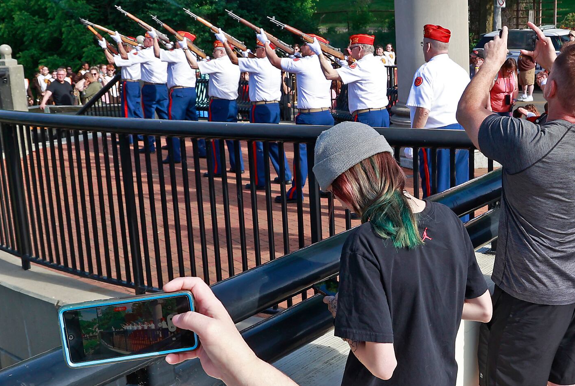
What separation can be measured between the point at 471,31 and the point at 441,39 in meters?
31.1

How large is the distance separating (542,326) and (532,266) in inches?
8.8

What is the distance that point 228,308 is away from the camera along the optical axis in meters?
1.64

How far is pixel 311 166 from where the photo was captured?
3834 mm

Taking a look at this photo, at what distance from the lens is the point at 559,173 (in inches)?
90.8

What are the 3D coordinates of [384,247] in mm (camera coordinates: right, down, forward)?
(235, 134, 1709)

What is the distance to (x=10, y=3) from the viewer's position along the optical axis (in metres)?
33.6

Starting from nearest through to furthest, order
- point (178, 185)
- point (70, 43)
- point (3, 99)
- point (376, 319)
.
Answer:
point (376, 319), point (178, 185), point (3, 99), point (70, 43)

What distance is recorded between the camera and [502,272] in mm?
2511

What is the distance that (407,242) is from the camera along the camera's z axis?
1725 millimetres

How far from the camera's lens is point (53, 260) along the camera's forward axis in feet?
17.3

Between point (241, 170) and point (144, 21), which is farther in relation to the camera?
point (144, 21)

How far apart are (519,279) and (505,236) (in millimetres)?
156

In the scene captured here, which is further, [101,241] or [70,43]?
[70,43]

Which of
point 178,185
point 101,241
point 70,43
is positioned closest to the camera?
point 101,241

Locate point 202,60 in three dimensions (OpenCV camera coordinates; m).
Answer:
(-1.35, -2.11, 11.25)

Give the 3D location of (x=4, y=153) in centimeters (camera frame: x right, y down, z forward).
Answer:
(-205, -29, 516)

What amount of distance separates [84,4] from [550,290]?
33.6 m

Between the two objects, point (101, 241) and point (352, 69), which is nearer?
point (101, 241)

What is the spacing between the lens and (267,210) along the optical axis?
3837 millimetres

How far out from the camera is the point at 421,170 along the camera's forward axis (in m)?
6.39

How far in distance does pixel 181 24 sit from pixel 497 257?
106ft

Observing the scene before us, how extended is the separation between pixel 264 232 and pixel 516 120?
168 inches
